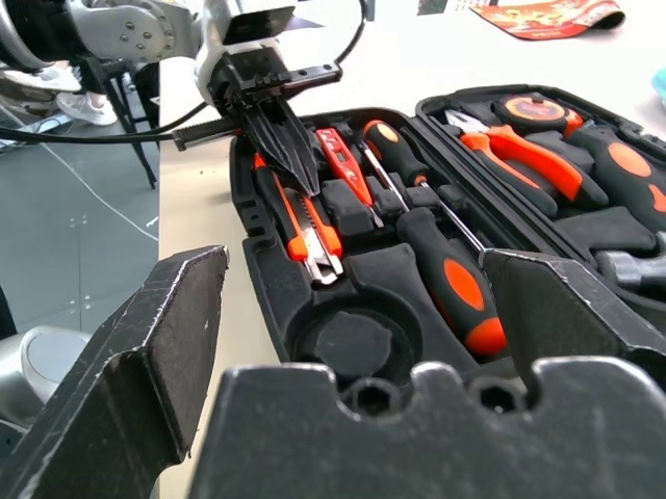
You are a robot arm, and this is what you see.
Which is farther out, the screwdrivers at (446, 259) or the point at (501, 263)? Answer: The more distant is the screwdrivers at (446, 259).
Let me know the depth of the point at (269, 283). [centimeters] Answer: The point at (269, 283) sits about 20.5 cm away.
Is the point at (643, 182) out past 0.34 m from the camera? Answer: nope
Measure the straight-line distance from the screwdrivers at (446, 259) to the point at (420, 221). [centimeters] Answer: 3.2 cm
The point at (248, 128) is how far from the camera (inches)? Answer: Somewhere near 10.6 in.
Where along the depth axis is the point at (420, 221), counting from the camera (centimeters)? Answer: Approximately 23.1 cm.
